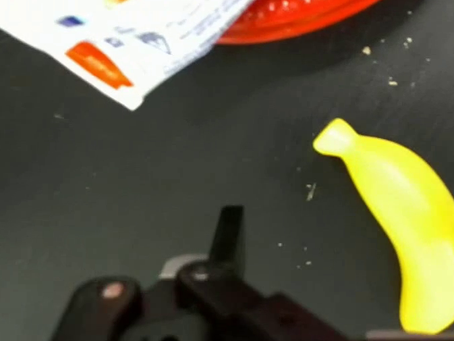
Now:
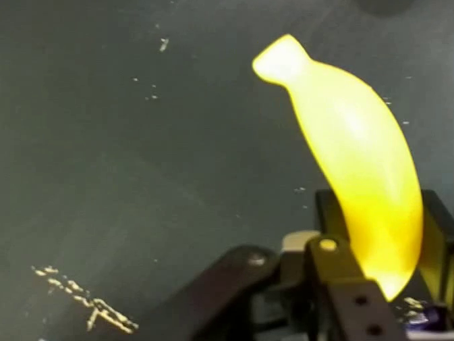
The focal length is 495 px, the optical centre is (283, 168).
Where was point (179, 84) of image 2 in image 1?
[338, 235]
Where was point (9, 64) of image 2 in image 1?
[123, 249]
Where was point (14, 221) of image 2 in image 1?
out of view
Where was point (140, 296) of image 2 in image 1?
out of view
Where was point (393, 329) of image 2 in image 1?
on the gripper
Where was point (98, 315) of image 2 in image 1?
out of view
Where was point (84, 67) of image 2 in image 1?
hidden
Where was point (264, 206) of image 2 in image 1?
out of view
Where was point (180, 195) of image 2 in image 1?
out of view
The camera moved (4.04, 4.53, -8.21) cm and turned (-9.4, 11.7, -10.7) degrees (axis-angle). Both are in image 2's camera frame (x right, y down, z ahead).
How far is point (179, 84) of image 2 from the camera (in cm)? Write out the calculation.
Match in image 1: (338, 235)
Lens distortion: small
Corrected for the turn = (338, 235) rotated by (9.4, -11.7, 10.7) degrees = (231, 153)
Shift in y = 153 - 84 = 69 px
Pixels from centre = 153 - 168 = -15 px
Depth = (focal length * move down - pixels from centre * move ahead) / shift = (495 * 4.53 - (-15) * (-8.21)) / 69 = (2242.35 - 123.15) / 69 = 2119.2 / 69 = 30.7 cm
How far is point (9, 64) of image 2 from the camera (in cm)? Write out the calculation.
Match in image 1: (123, 249)
Lens distortion: small
Corrected for the turn = (123, 249) rotated by (9.4, -11.7, 10.7) degrees = (-2, 127)
Shift in y = 127 - 64 = 63 px
Pixels from centre = 127 - 168 = -41 px
Depth = (focal length * move down - pixels from centre * move ahead) / shift = (495 * 4.53 - (-41) * (-8.21)) / 63 = (2242.35 - 336.61) / 63 = 1905.74 / 63 = 30.2 cm
